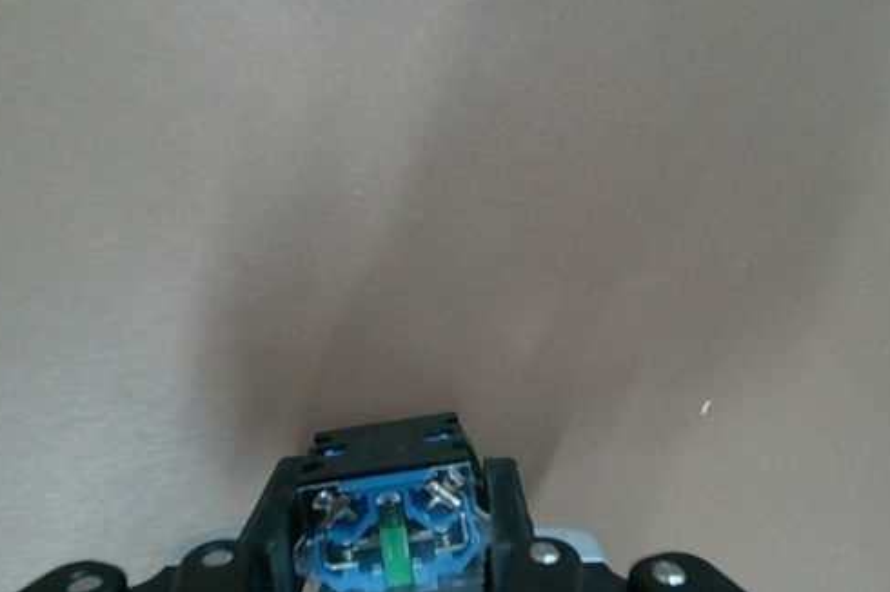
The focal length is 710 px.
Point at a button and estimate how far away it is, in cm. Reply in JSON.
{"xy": [389, 542], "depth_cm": 12.7}
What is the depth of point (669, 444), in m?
0.17
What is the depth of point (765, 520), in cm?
17.2
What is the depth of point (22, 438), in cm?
14.9
